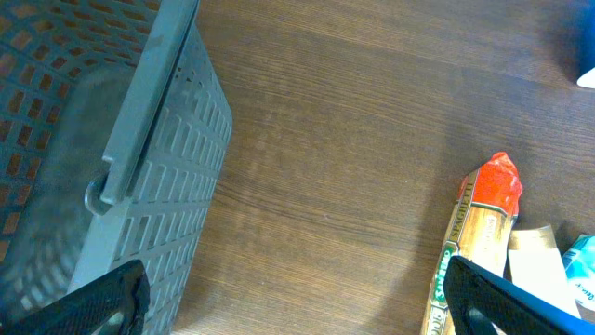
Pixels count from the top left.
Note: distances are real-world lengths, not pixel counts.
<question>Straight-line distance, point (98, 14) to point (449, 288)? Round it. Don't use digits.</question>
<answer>Thirty-nine centimetres.</answer>
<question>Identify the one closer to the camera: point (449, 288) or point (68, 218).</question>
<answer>Point (449, 288).</answer>
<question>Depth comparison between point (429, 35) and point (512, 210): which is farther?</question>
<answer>Point (429, 35).</answer>
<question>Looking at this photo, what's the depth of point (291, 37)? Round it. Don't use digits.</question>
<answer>Forty-five centimetres.</answer>
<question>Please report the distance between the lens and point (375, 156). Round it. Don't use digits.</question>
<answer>Forty-two centimetres.</answer>
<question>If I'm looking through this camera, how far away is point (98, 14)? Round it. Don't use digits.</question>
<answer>Thirty-one centimetres.</answer>
